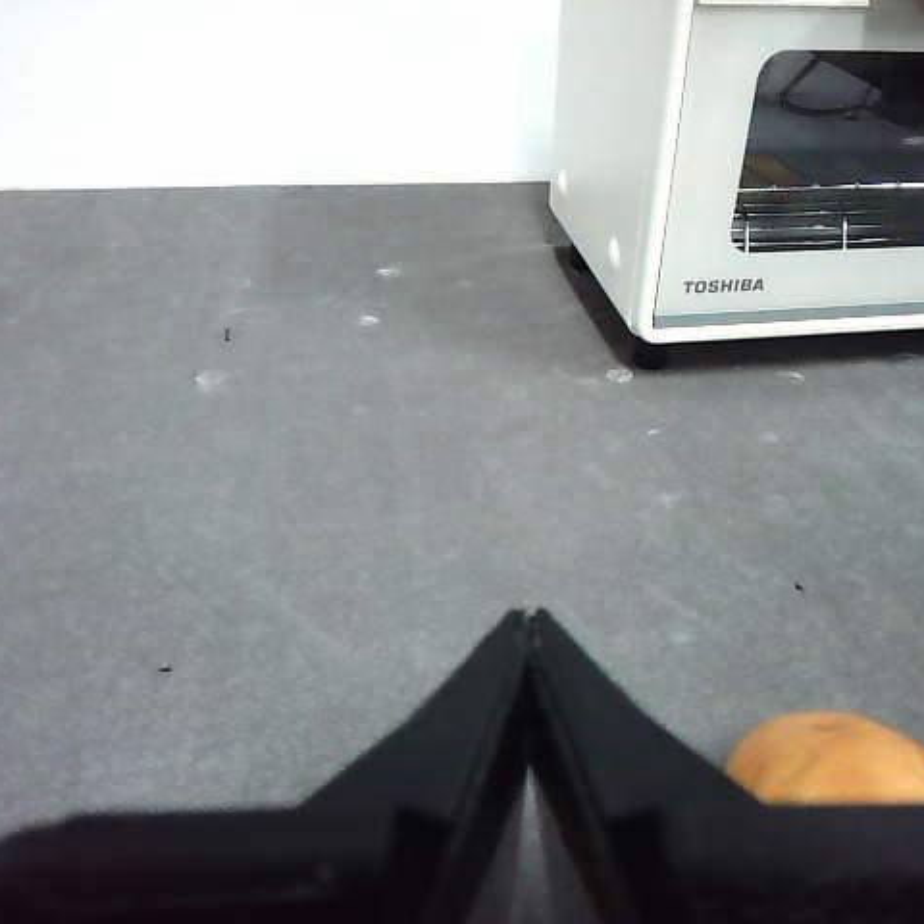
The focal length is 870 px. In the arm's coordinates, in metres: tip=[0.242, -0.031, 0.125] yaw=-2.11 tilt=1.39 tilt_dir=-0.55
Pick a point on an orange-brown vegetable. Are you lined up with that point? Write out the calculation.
Orange-brown vegetable: pixel (849, 761)
Going straight down, the gripper lands: below the picture
Gap right in the picture: about 0.070 m
Gap up in the picture: about 0.036 m
Picture right, in the arm's axes = (cos(yaw), sin(yaw)) = (cos(-2.11), sin(-2.11)) = (-0.513, -0.858)
Picture up, in the arm's axes = (-sin(yaw), cos(yaw)) = (0.858, -0.513)
Move = gap right * picture right + gap up * picture up = 0.070 * (-0.513, -0.858) + 0.036 * (0.858, -0.513) = (-0.005, -0.079) m
Target = tip + move = (0.242, -0.031) + (-0.005, -0.079) = (0.237, -0.110) m
Length of the move = sqrt((-0.005)^2 + (-0.079)^2) = 0.079 m
Lined up (within 0.02 m)? 0.079 >= 0.02, so no
